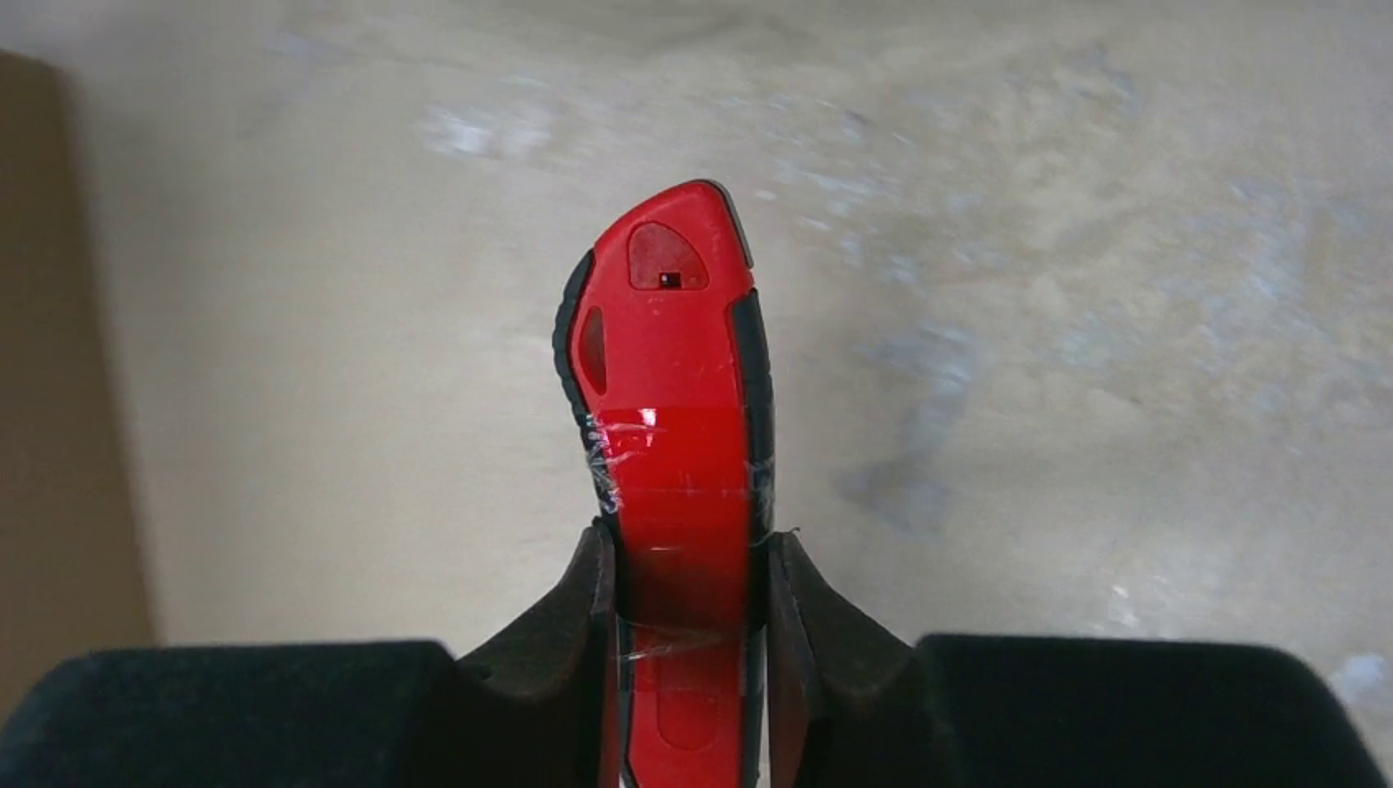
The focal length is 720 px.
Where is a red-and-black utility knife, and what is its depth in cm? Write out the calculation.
Position in the image: (659, 324)
Edges: (600, 502), (770, 476)
Apparent size = √((770 - 600)² + (502 - 476)²) = 172 px
Actual size ≈ 3.1 cm
Depth = focal length × actual size / apparent size = 720 × 3.1 / 172 = 13.0 cm
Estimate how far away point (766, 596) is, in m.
0.128
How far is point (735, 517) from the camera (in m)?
0.126
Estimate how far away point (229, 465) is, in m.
0.269
